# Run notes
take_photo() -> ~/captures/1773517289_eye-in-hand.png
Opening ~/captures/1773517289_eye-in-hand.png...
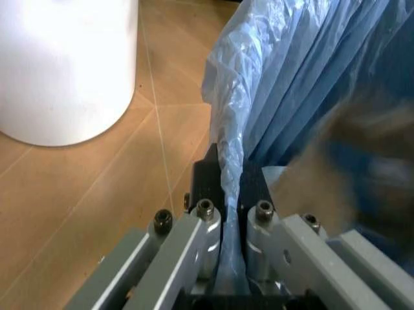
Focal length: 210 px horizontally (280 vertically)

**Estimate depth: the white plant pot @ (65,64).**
33.9 cm

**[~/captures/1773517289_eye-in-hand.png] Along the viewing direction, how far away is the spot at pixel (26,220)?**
38.3 cm

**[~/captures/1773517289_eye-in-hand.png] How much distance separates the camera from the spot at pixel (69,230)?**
39.8 cm

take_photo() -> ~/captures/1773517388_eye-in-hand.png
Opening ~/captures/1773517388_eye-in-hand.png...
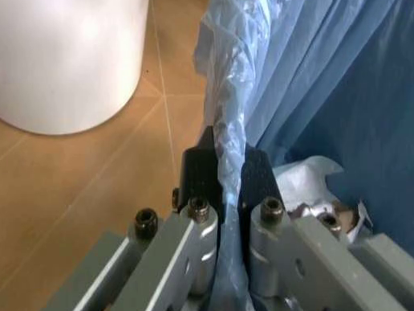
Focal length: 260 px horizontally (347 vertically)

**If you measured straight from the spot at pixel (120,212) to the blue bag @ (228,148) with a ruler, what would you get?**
40.7 cm

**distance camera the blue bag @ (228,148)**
10.5 cm

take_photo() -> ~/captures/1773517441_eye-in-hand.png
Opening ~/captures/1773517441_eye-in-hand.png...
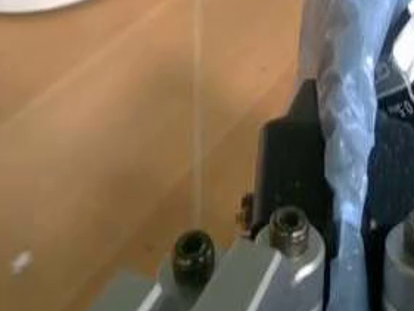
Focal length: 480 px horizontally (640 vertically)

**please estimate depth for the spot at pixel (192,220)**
46.9 cm

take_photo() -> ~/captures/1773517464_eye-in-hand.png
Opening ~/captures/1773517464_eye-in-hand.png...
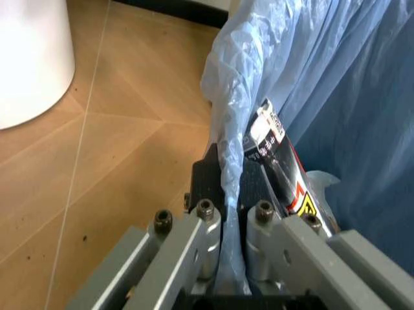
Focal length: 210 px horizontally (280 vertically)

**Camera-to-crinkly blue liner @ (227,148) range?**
10.5 cm

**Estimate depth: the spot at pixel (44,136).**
46.8 cm

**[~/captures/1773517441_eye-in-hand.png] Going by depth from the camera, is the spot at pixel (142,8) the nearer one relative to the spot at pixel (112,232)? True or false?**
False

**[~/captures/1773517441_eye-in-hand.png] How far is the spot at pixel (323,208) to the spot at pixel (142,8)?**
48.8 cm

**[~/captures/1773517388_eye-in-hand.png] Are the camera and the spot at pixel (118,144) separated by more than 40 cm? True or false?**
True

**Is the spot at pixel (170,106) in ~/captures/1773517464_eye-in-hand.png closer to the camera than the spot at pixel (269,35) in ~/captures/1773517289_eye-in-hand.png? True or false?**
False

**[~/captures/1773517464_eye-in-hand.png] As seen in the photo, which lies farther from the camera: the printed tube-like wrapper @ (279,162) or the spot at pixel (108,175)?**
The spot at pixel (108,175)

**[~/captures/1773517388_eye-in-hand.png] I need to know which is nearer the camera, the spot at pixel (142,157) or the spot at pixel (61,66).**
The spot at pixel (61,66)

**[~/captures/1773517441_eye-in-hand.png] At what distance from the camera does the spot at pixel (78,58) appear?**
52.0 cm

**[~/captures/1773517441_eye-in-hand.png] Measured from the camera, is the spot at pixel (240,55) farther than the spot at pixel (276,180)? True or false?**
True

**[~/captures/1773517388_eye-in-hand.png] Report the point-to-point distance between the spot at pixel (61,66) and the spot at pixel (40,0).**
9.0 cm

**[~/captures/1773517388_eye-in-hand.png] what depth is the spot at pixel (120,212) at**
46.8 cm

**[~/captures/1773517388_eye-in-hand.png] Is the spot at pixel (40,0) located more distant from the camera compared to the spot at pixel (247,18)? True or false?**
True

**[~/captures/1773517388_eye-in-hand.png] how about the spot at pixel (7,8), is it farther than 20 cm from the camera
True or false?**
True

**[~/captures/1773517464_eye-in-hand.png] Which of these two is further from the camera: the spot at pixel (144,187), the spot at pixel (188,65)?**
The spot at pixel (188,65)

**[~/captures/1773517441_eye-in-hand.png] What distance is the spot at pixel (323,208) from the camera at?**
9.7 cm

